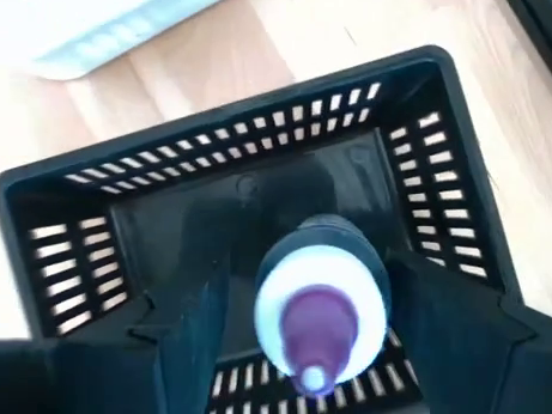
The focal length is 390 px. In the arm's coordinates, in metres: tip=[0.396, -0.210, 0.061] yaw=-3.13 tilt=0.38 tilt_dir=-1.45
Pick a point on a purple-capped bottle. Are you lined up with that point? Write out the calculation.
Purple-capped bottle: pixel (322, 299)
Where the gripper would land: (313, 262)
Offset right in the image ≈ -0.001 m
Offset up in the image ≈ 0.000 m
Image right, in the arm's axes = (cos(yaw), sin(yaw)) = (cos(-3.13), sin(-3.13)) = (-1.000, -0.012)
Image up, in the arm's axes = (-sin(yaw), cos(yaw)) = (0.012, -1.000)
Move = offset right * image right + offset up * image up = -0.001 * (-1.000, -0.012) + 0.000 * (0.012, -1.000) = (0.001, 0.000) m
Target = tip + move = (0.396, -0.210) + (0.001, 0.000) = (0.397, -0.210) m
Distance to move = sqrt(0.001^2 + 0.000^2) = 0.001 m
Lined up (within 0.02 m)? 0.001 < 0.02, so yes
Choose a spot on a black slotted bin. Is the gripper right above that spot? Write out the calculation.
Black slotted bin: pixel (126, 212)
Where the gripper would land: (313, 262)
Offset right in the image ≈ -0.082 m
Offset up in the image ≈ 0.013 m
Image right, in the arm's axes = (cos(yaw), sin(yaw)) = (cos(-3.13), sin(-3.13)) = (-1.000, -0.012)
Image up, in the arm's axes = (-sin(yaw), cos(yaw)) = (0.012, -1.000)
Move = offset right * image right + offset up * image up = -0.082 * (-1.000, -0.012) + 0.013 * (0.012, -1.000) = (0.082, -0.012) m
Target = tip + move = (0.396, -0.210) + (0.082, -0.012) = (0.478, -0.222) m
Distance to move = sqrt(0.082^2 + (-0.012)^2) = 0.083 m
Lined up (within 0.02 m)? 0.083 >= 0.02, so no
